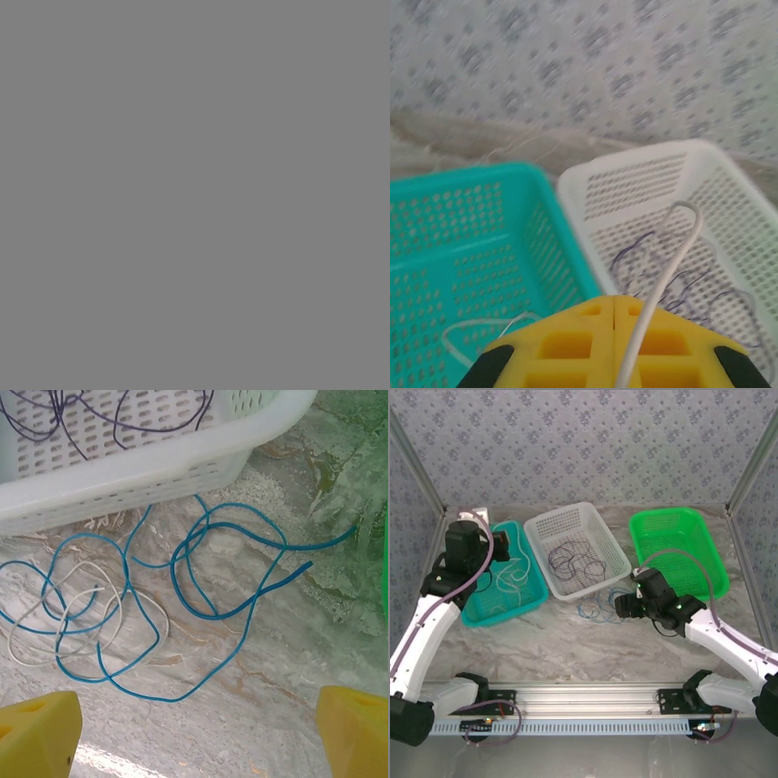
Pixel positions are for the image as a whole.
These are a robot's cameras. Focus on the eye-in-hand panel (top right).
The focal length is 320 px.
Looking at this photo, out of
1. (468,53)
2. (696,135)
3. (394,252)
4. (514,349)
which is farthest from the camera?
(696,135)

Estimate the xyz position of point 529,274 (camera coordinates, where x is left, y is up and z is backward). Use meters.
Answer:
(0.067, -0.099, -0.397)

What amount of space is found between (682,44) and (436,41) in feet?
1.159

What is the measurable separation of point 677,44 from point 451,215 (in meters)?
0.390

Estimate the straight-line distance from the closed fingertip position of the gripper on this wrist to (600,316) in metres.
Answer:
0.017

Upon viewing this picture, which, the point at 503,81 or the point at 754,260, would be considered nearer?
the point at 754,260

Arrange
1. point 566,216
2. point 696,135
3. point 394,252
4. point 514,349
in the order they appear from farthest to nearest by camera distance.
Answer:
point 696,135 → point 394,252 → point 566,216 → point 514,349

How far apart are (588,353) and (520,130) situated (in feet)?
1.706

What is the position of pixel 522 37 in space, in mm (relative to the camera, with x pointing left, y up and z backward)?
(86, 221, -453)

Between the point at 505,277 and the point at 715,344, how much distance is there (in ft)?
1.176

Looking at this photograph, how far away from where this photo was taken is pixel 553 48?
0.466m

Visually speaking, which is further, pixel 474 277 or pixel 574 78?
pixel 574 78

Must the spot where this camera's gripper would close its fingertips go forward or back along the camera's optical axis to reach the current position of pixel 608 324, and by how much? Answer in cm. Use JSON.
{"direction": "back", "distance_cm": 2.0}

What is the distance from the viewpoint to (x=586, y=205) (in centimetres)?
42.3

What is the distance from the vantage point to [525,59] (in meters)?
0.481

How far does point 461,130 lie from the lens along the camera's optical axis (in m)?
0.532

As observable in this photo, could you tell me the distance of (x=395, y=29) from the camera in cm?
44.5

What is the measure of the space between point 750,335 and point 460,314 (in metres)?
0.361

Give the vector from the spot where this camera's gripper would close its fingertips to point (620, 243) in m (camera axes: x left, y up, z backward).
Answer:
(-0.043, -0.035, -0.354)

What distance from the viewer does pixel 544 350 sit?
2.69 inches

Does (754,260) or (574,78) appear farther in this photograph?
(574,78)

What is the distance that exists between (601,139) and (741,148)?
0.300 m

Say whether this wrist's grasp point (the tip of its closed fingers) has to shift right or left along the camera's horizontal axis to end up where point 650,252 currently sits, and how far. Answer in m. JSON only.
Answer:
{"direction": "right", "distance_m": 0.087}

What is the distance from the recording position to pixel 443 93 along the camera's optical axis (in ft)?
1.732

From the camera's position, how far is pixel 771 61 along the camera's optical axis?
0.481m

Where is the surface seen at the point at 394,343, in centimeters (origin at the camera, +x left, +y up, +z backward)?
(19.1, -15.2, -33.3)

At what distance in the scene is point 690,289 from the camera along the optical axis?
424 millimetres
